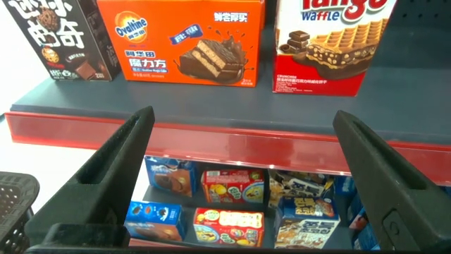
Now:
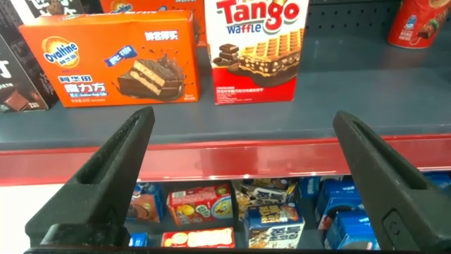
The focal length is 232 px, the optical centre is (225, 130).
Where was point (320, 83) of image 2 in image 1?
[387, 80]
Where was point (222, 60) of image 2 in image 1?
[289, 47]
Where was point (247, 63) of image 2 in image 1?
[315, 53]
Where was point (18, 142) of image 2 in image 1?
[87, 109]
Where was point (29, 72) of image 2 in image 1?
[99, 44]
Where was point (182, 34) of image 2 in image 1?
[252, 16]
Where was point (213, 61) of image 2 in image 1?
[280, 47]
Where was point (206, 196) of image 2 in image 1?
[239, 179]
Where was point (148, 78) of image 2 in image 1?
[209, 59]
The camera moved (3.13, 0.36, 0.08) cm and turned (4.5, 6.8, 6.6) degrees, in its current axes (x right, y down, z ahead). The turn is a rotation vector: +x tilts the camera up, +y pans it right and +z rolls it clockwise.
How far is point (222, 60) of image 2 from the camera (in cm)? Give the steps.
In image 1: (289, 47)
Lens distortion: small
With the camera's turn undone = (289, 47) rotated by (-4.5, -6.8, -6.6) degrees = (251, 64)
Shift in x = 251 − 222 = 29 px
Pixels from centre = 251 − 225 = 26 px
Depth = (focal length × move right − pixels from centre × move ahead) / shift = (232 × 3.13 − 26 × 0.08) / 29 = (726.16 − 2.08) / 29 = 724.08 / 29 = 25.0 cm
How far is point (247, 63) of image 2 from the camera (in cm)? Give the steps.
In image 1: (315, 53)
Lens distortion: small
With the camera's turn undone = (315, 53) rotated by (-4.5, -6.8, -6.6) degrees = (275, 67)
Shift in x = 275 − 247 = 28 px
Pixels from centre = 275 − 225 = 50 px
Depth = (focal length × move right − pixels from centre × move ahead) / shift = (232 × 3.13 − 50 × 0.08) / 28 = (726.16 − 4) / 28 = 722.16 / 28 = 25.8 cm
